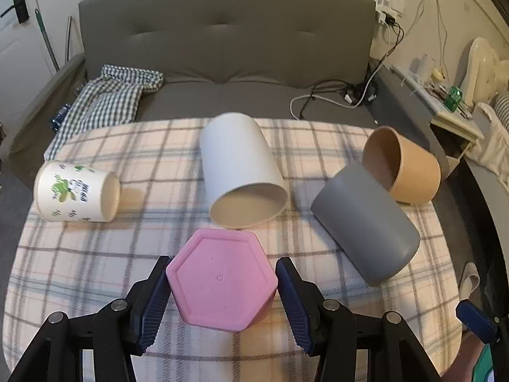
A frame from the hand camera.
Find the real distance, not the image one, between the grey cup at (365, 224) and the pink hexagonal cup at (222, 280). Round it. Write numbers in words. Fourteen centimetres
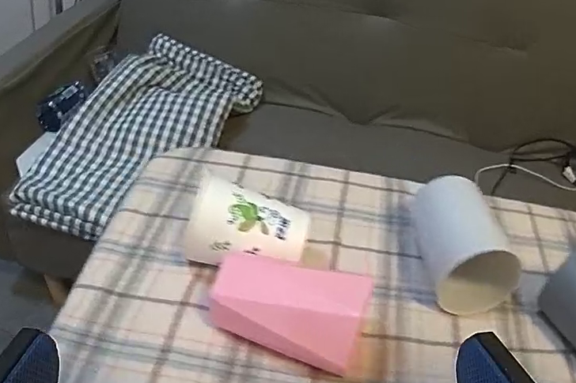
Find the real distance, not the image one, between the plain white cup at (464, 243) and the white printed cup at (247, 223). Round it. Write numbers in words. Sixteen centimetres
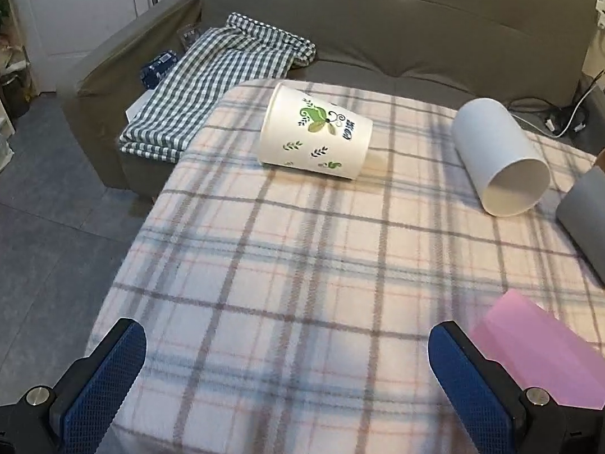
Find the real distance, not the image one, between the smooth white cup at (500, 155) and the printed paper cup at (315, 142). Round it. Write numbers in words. Fifteen centimetres
